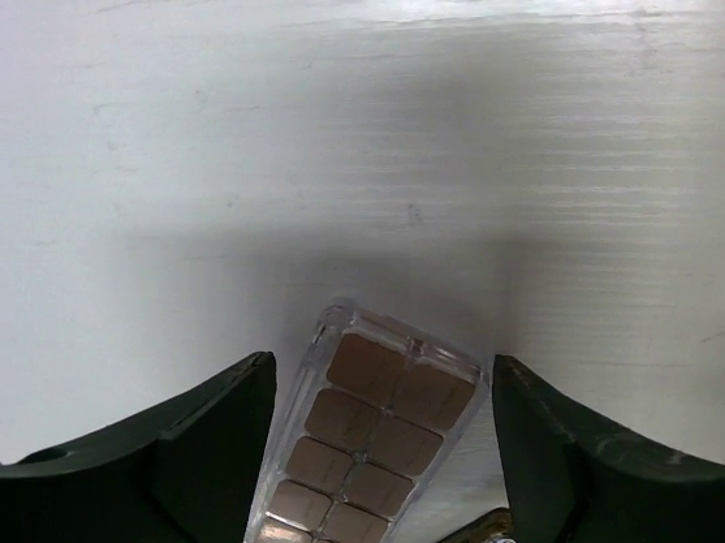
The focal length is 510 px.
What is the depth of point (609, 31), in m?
0.107
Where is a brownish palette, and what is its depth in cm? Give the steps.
Location: (365, 472)
Edges: (287, 441), (419, 491)
Size in pixels = √((419 - 287)² + (491 - 441)²) = 141 px
Physical size ≈ 4.4 cm
Distance = focal length × physical size / size in pixels = 510 × 4.4 / 141 = 15.9 cm
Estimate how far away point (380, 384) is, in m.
0.145
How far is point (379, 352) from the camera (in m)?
0.141
